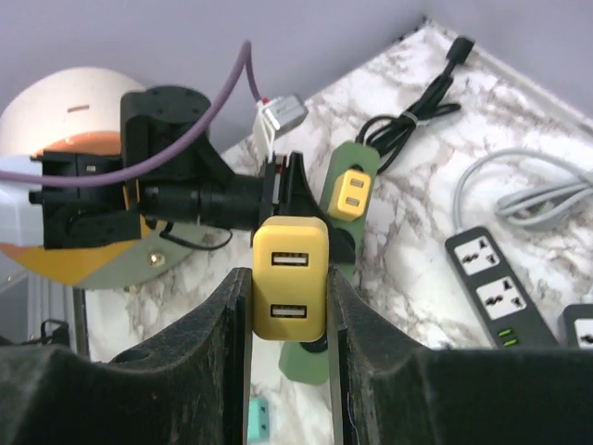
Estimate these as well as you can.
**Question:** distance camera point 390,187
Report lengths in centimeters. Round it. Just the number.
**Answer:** 53

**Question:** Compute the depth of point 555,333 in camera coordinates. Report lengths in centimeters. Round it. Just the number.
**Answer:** 38

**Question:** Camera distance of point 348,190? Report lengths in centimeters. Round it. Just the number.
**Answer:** 37

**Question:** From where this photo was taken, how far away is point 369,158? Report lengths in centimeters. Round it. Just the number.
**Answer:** 42

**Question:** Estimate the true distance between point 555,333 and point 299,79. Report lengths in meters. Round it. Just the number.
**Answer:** 0.54

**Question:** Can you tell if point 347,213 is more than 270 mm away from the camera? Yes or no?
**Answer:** yes

